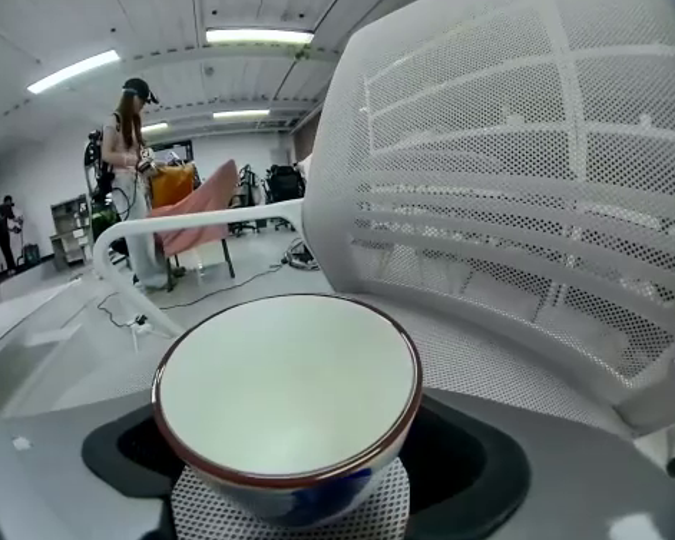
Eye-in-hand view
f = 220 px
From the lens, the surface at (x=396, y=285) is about 28.2 cm away.
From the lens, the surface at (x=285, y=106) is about 426.8 cm away.
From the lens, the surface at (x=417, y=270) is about 25.4 cm away.
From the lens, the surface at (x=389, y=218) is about 24.9 cm away.
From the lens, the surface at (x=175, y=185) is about 110.8 cm away.
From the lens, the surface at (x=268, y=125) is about 479.6 cm away.
